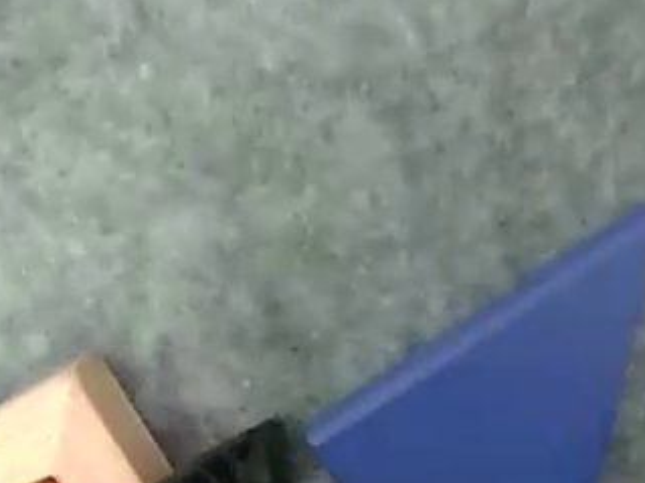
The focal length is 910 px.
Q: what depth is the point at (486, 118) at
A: about 11.5 cm
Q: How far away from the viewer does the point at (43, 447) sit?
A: about 12.1 cm
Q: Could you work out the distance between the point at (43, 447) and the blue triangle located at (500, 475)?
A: about 6.0 cm
